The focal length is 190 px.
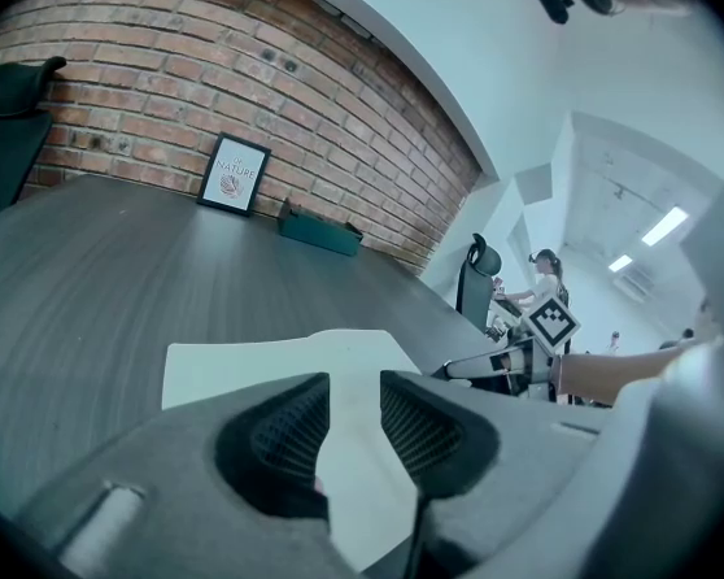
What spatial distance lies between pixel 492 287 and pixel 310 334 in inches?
44.47

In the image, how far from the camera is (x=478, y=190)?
3.153ft

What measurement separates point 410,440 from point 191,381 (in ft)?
0.532

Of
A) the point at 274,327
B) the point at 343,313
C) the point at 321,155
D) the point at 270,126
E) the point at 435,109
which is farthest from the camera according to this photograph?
the point at 435,109

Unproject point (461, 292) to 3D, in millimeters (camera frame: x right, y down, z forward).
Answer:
(414, 16, 769)

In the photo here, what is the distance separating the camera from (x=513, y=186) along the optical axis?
2.848ft

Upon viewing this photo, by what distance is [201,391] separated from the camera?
0.117 metres

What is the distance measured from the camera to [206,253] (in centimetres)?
25.9

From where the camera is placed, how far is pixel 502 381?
0.218 metres

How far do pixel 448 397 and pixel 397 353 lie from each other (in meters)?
0.217

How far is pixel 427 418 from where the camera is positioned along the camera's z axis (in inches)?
2.94

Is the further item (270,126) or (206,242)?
(270,126)

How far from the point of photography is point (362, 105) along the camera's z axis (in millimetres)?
483

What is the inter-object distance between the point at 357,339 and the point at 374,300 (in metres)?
0.167

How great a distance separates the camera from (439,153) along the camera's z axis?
2.419 ft

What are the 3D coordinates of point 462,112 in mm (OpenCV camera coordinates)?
(380, -650, 519)

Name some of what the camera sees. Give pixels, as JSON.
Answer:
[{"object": "pale page", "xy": [370, 497]}]

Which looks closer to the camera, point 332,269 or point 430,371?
point 430,371
